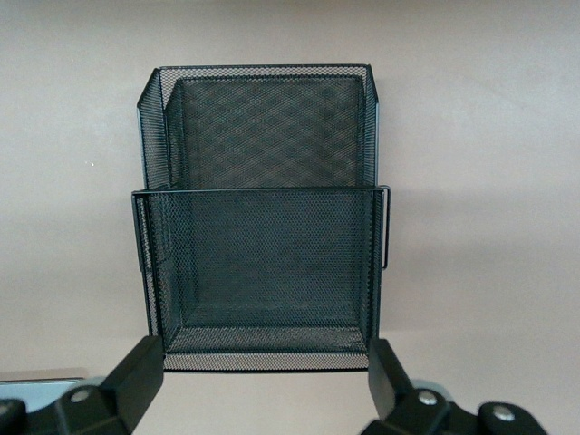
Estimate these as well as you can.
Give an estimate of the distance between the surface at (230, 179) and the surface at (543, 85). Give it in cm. 43.5 centimetres
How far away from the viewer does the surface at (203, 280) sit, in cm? 50.0 centimetres
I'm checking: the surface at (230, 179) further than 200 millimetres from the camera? yes
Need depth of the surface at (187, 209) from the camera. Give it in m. 0.472 metres
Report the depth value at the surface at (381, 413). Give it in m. 0.127 metres
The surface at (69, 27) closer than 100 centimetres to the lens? yes
